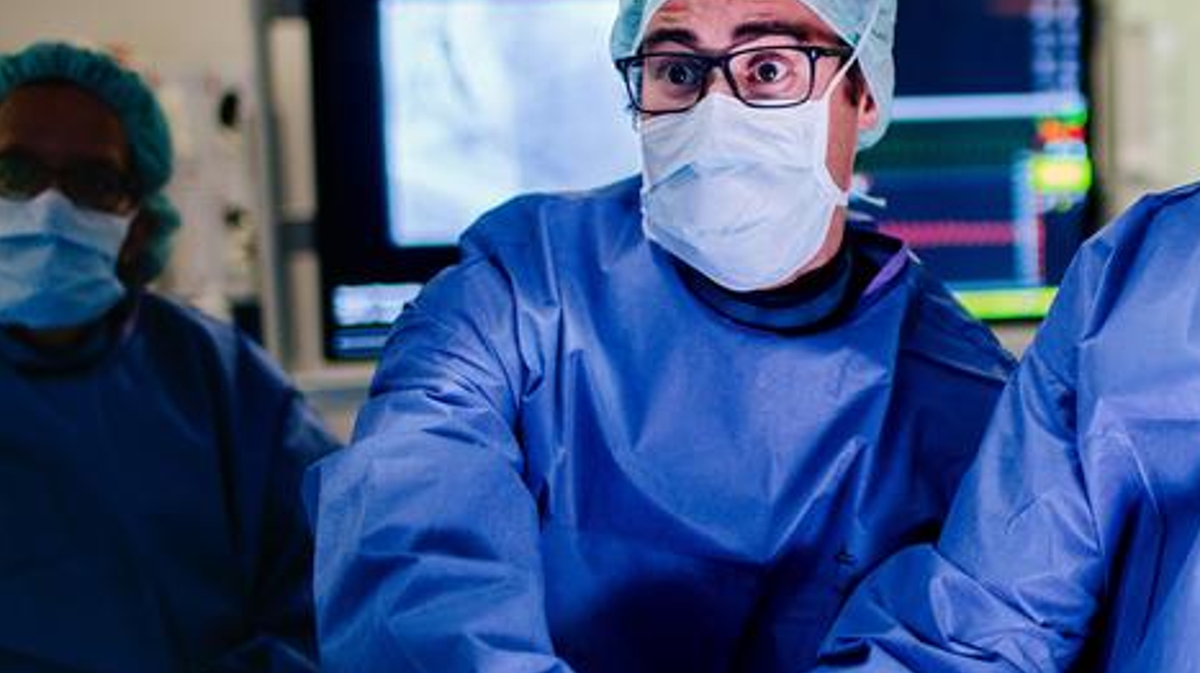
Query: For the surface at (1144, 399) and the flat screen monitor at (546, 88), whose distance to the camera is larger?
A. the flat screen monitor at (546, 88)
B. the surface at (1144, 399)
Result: A
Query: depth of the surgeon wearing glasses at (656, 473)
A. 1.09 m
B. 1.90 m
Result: B
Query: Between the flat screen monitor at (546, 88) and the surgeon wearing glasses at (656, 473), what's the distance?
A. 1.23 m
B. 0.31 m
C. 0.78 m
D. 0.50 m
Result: A
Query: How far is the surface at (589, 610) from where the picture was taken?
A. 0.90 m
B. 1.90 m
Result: B
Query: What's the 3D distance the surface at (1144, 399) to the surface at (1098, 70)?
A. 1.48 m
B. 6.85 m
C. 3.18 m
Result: A
